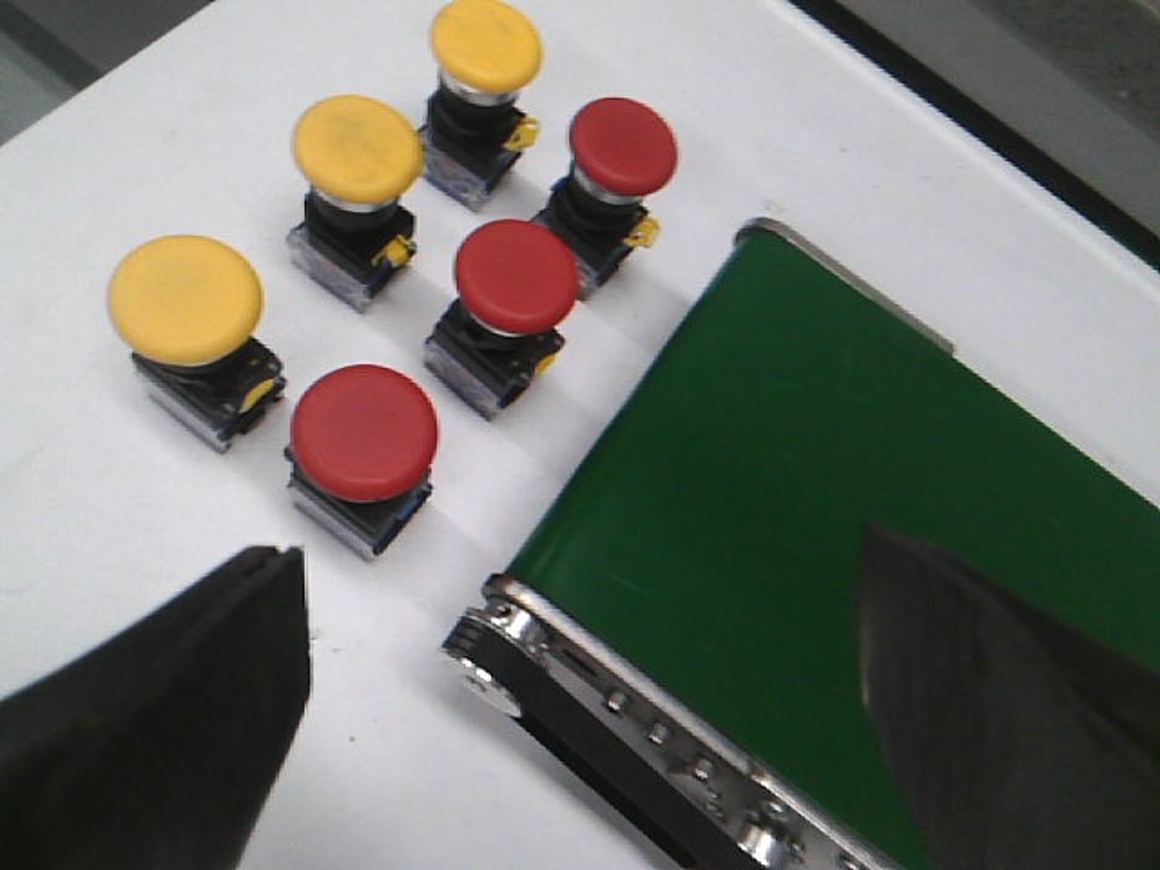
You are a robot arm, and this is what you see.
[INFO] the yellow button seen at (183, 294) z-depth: 9 inches
